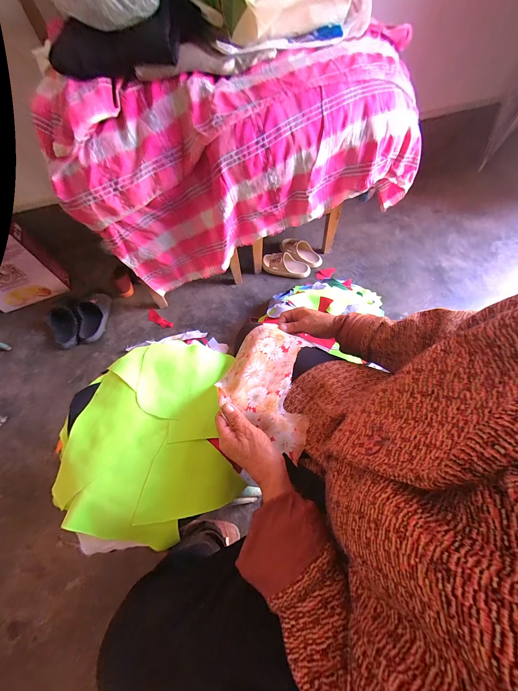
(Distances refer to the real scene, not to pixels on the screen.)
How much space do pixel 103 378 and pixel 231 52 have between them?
2.603 feet

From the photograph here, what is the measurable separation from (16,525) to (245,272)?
1.146 meters

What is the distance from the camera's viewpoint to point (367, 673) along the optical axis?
0.578ft

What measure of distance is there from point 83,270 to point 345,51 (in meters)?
1.228

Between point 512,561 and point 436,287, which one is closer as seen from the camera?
point 512,561

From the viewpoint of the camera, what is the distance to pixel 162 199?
27.88 inches

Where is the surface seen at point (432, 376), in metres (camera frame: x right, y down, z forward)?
(0.176, 0.031, 0.249)

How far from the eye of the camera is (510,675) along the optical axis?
0.100 meters

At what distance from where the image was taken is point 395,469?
19.8 centimetres

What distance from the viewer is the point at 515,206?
1.268m

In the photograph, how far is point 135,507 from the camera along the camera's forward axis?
34.8cm

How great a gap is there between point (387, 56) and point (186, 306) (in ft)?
3.266

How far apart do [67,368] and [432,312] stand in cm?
117.1

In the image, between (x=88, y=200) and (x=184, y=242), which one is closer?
(x=88, y=200)

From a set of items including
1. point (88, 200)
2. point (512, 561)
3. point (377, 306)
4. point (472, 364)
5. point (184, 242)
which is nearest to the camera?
point (512, 561)

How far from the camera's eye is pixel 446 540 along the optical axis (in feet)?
0.469

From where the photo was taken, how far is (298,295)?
3.076ft

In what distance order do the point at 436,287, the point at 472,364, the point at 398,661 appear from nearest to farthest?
the point at 398,661
the point at 472,364
the point at 436,287

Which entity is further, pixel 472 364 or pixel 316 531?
pixel 316 531

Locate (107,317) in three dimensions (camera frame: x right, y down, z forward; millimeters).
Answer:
(-641, -120, 1041)

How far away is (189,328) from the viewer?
1.007m

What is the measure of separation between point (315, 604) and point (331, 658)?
33 millimetres

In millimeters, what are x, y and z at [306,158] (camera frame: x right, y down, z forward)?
(127, -495, 649)
